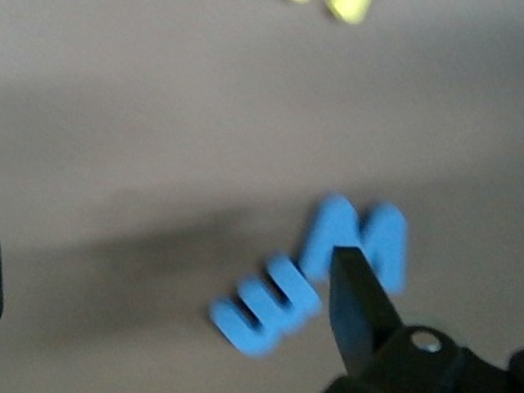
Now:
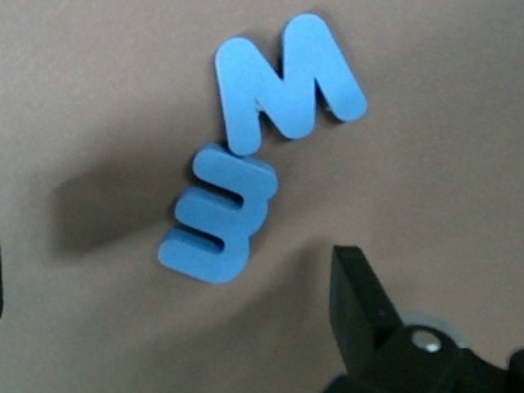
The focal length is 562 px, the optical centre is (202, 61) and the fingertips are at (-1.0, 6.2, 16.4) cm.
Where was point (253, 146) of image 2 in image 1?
[316, 271]
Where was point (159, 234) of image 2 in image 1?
[214, 294]
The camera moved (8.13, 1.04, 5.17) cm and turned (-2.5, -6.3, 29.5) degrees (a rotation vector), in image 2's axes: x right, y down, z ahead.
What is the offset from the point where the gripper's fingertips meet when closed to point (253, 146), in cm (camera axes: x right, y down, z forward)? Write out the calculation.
Match in image 1: (316, 271)
Lens distortion: small
Without the rotation = (316, 271) rotated by (2.5, 6.3, -29.5) degrees = (464, 151)
Disparity in x = 464 - 253 = 211 px
Pixels from centre = 464 - 202 = 262 px
Depth = (focal length * move right - pixels from centre * move ahead) / disparity = (562 * 8.13 - 262 * 5.17) / 211 = (4569.06 - 1354.54) / 211 = 3214.52 / 211 = 15.2 cm
Right of the camera = (x - centre x) * depth / focal length = (253 - 202) * 15.2 / 562 = 1.4 cm
Down from the camera = (y - centre y) * depth / focal length = (146 - 61) * 15.2 / 562 = 2.3 cm
From the fingertips = (right, down, depth) - fingertips = (1.4, 2.3, 15.2) - (-1.0, 6.2, 16.4) = (2.4, -3.9, -1.2) cm
If I closed now, would that point be between the fingertips? no
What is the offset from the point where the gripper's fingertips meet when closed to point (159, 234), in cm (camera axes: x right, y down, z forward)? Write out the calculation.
Match in image 1: (214, 294)
Lens distortion: small
Without the rotation = (214, 294) rotated by (2.5, 6.3, -29.5) degrees = (381, 219)
Disparity in x = 381 - 159 = 222 px
Pixels from centre = 381 - 202 = 179 px
Depth = (focal length * move right - pixels from centre * move ahead) / disparity = (562 * 8.13 - 179 * 5.17) / 222 = (4569.06 - 925.43) / 222 = 3643.63 / 222 = 16.4 cm
Right of the camera = (x - centre x) * depth / focal length = (159 - 202) * 16.4 / 562 = -1.3 cm
Down from the camera = (y - centre y) * depth / focal length = (234 - 61) * 16.4 / 562 = 5.0 cm
From the fingertips = (right, down, depth) - fingertips = (-1.3, 5.0, 16.4) - (-1.0, 6.2, 16.4) = (-0.3, -1.2, 0.0) cm
If I closed now, would that point be between the fingertips? maybe
